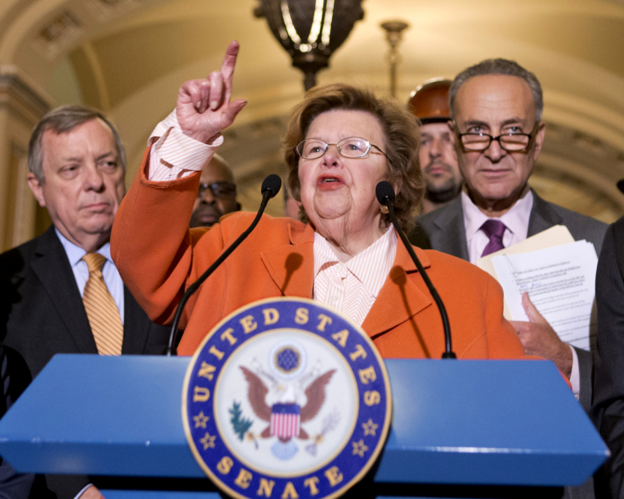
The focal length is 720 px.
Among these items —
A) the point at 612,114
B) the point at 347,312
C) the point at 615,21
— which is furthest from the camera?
the point at 612,114

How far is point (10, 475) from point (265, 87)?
10.8 metres

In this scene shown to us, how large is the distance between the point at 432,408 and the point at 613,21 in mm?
10655

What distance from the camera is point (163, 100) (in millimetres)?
11278

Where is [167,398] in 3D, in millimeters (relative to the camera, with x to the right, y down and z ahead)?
(-203, 209, 1002)

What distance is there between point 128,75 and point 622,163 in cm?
923

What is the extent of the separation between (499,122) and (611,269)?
96 cm

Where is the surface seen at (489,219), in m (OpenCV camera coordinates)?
(0.64, -0.11, 2.57)

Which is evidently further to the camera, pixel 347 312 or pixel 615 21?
pixel 615 21

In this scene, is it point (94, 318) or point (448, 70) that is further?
point (448, 70)

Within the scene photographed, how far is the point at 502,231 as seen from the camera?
2.55 meters

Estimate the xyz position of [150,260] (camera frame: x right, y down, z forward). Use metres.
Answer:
(-0.36, 0.02, 1.61)

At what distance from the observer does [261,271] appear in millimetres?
1731

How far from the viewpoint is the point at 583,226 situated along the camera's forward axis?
8.16 feet

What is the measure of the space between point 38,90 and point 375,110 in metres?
7.24

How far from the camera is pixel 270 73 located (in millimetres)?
11707

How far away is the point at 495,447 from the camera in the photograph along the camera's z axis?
91 cm

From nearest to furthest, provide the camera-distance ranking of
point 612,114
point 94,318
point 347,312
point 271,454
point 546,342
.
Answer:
point 271,454 → point 347,312 → point 546,342 → point 94,318 → point 612,114

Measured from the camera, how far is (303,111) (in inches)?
78.0

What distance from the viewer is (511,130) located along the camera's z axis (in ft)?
8.19

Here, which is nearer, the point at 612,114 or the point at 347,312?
the point at 347,312

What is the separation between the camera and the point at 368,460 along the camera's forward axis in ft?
2.99

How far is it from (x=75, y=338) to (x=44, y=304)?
0.17 meters
